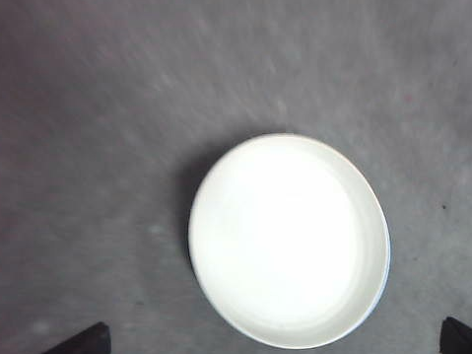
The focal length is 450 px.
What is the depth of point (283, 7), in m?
0.501
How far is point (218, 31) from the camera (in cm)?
47.4
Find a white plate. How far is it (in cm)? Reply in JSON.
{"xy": [291, 244], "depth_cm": 44.3}
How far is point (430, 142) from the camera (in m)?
0.526
